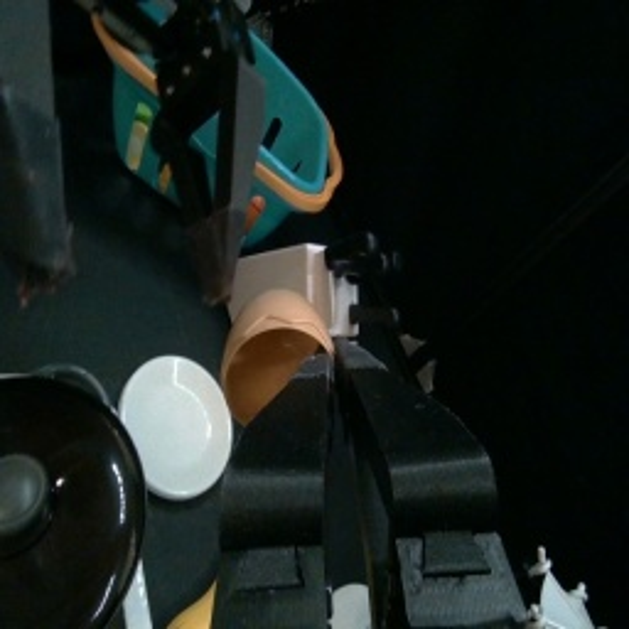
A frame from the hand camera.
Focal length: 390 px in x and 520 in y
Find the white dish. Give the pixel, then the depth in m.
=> (173, 418), 0.362 m
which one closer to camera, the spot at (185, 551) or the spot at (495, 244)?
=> spot at (185, 551)
